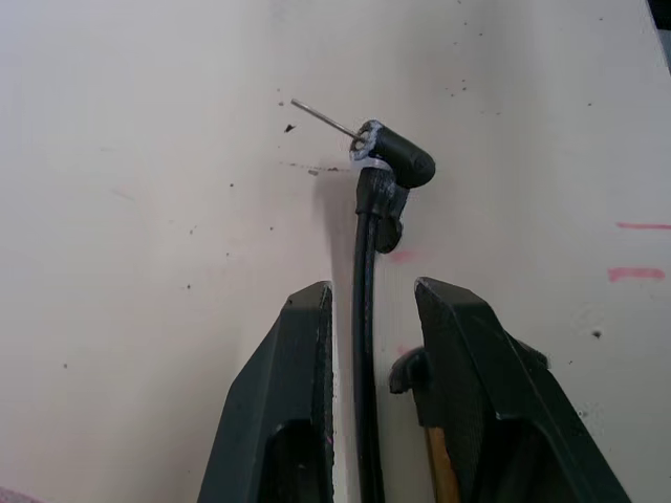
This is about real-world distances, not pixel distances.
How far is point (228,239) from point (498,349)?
118 mm
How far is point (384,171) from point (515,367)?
94 mm
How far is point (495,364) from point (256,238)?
113 mm
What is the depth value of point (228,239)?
161 mm
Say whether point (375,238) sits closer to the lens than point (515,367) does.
No
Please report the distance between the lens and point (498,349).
68 mm
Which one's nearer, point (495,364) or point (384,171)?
Point (495,364)
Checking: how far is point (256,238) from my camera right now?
161 mm
